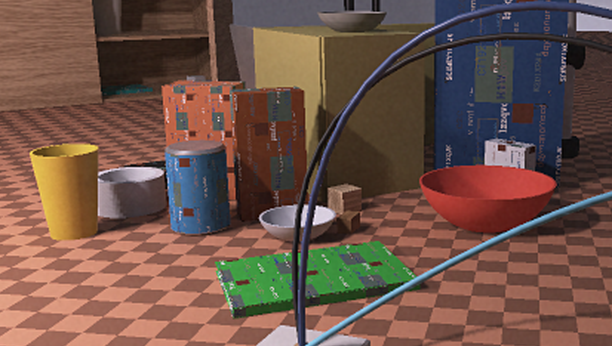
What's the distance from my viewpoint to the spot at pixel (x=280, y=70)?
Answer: The depth is 117.5cm.
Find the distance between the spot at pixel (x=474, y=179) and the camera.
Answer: Estimated at 103.0cm.
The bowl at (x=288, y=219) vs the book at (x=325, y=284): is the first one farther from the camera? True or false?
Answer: true
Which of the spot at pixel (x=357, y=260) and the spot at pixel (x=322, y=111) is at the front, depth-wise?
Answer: It looks like the spot at pixel (x=357, y=260) is nearer.
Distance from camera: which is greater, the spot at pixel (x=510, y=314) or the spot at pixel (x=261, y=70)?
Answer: The spot at pixel (x=261, y=70), it's more distant.
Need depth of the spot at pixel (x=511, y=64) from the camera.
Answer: 108.8cm or so.
